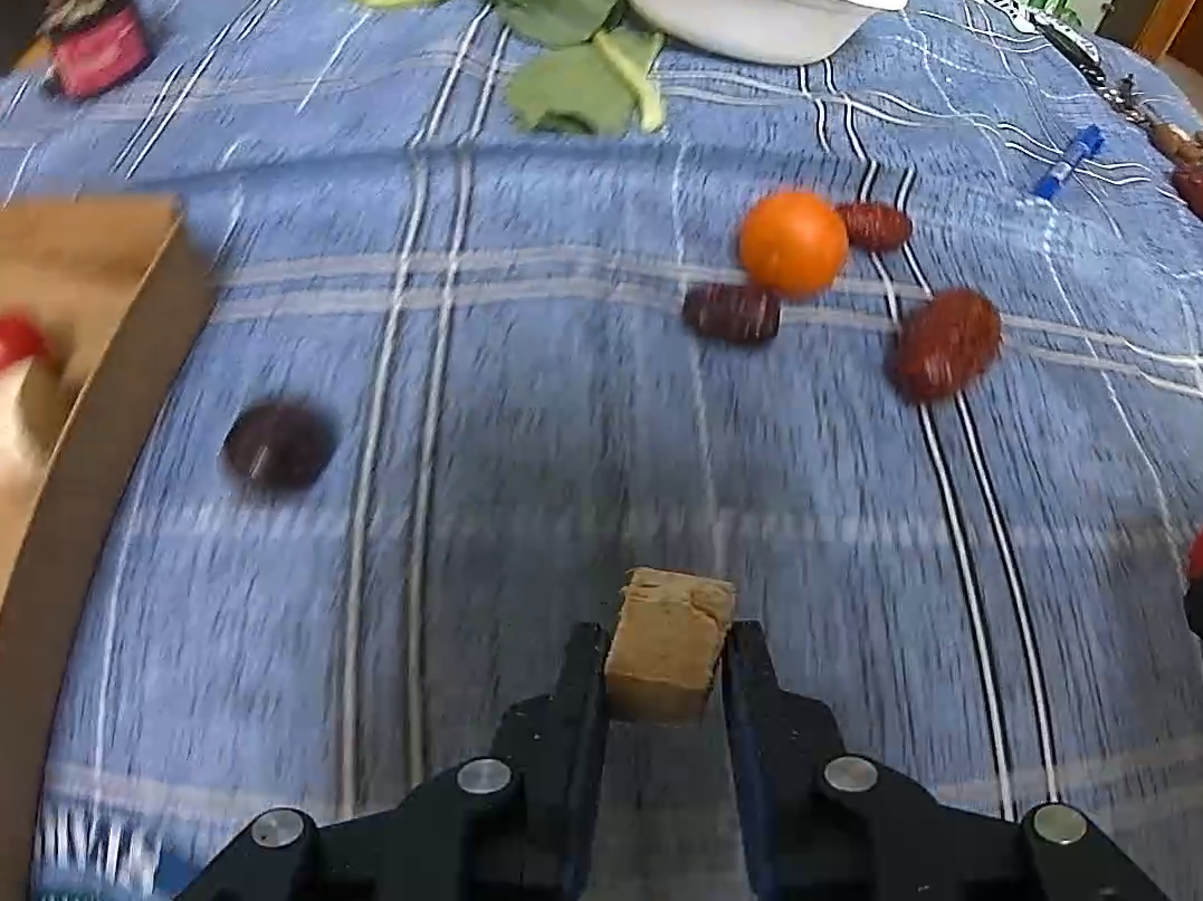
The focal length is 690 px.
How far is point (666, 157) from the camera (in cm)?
21.9
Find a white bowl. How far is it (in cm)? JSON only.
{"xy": [716, 6], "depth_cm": 24.1}
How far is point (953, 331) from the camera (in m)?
0.18
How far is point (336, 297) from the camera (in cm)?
18.3
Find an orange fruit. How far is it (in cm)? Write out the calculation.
Location: (791, 237)
Edges: (744, 218), (843, 266)
Size in pixels = sqrt((843 - 744)**2 + (266 - 218)**2) = 110 px
True size ~ 3.2 cm
Depth = focal length * true size / size in pixels = 690 * 3.2 / 110 = 20.1 cm
